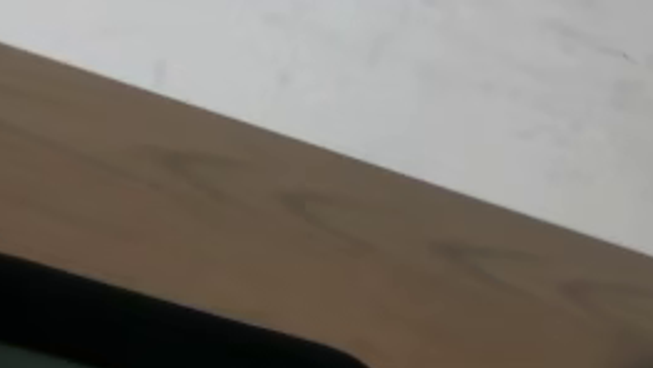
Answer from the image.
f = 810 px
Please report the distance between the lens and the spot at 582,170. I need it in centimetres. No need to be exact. 64
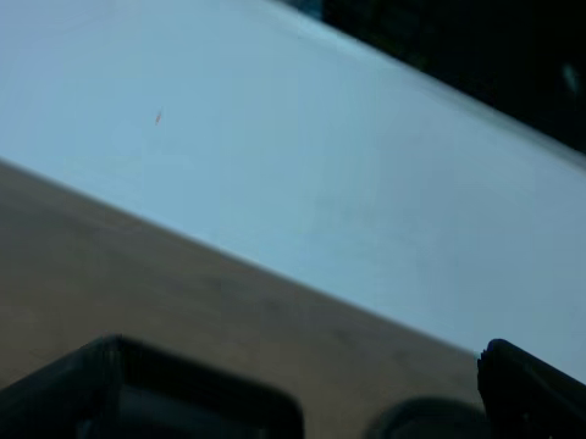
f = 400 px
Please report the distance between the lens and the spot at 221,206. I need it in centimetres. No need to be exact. 60
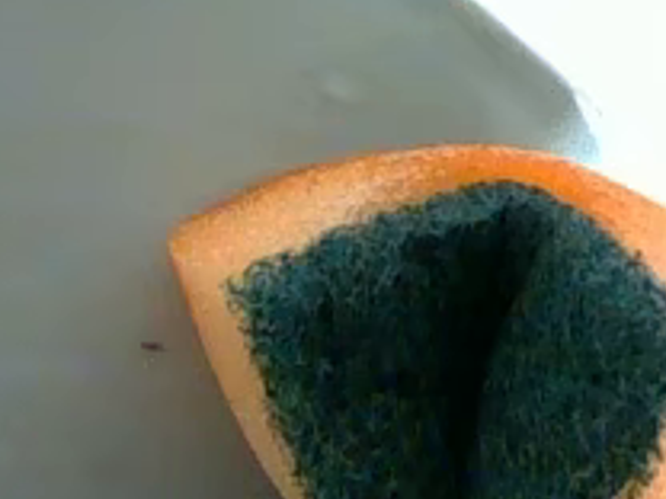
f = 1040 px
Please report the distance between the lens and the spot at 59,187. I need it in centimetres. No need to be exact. 9
